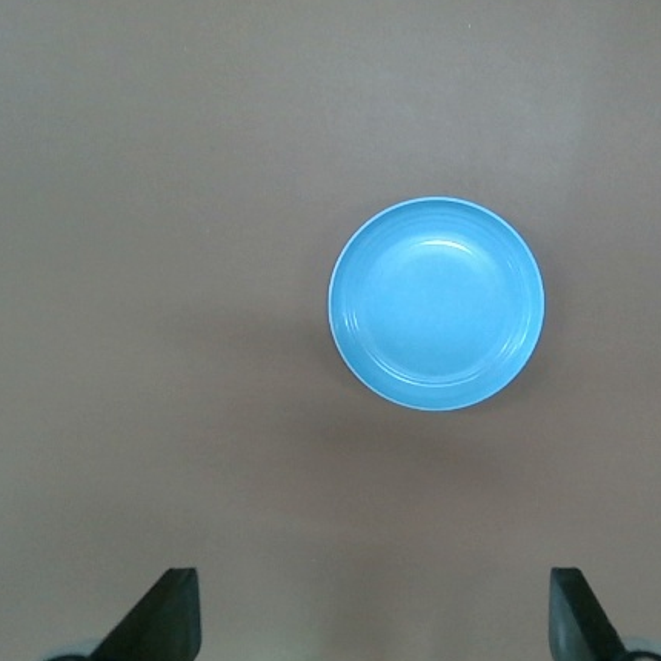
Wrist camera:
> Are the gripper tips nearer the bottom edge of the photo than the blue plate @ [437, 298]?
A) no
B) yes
B
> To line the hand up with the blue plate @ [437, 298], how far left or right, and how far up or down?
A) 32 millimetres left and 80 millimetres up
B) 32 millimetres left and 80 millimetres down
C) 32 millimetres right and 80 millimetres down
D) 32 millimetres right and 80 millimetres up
D
